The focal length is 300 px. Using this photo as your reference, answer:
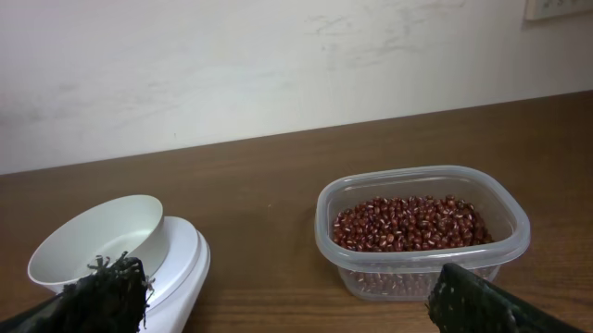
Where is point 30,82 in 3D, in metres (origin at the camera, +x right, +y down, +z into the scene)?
(-0.549, -0.174, 0.621)

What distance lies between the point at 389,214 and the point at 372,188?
32mm

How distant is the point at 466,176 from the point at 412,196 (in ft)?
0.17

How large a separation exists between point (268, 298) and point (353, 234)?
0.339 ft

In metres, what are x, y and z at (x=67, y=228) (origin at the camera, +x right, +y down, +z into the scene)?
(-0.236, 0.065, 0.310)

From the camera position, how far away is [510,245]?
0.21m

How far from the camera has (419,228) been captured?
10.31 inches

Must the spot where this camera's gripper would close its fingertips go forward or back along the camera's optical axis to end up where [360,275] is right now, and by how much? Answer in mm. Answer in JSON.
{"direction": "forward", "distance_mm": 143}

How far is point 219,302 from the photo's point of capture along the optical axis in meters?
0.30

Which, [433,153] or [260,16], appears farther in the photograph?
[260,16]

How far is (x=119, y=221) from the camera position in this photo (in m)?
0.34

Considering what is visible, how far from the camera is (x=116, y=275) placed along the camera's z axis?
82 mm

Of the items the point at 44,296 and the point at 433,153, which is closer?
the point at 44,296

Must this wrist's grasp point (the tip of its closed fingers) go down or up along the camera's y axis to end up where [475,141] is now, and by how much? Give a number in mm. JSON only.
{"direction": "up", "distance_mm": 74}

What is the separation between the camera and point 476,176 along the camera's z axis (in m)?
0.27

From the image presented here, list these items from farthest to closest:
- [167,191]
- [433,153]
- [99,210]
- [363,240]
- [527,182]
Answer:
1. [167,191]
2. [433,153]
3. [527,182]
4. [99,210]
5. [363,240]

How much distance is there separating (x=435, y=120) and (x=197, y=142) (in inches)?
19.17

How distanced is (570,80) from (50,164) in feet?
3.65

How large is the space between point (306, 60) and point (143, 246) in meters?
0.43

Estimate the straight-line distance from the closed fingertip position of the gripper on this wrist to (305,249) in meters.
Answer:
0.25

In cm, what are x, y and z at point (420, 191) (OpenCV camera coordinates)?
(12.7, 2.5, 30.1)

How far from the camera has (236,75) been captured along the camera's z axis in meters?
0.58

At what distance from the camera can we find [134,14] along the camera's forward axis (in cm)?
54.1

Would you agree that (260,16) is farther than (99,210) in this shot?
Yes

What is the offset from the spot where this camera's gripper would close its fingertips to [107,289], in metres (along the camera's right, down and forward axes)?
(-0.049, -0.002, -0.016)

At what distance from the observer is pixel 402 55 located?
1.773ft

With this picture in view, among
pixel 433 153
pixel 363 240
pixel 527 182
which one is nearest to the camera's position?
pixel 363 240
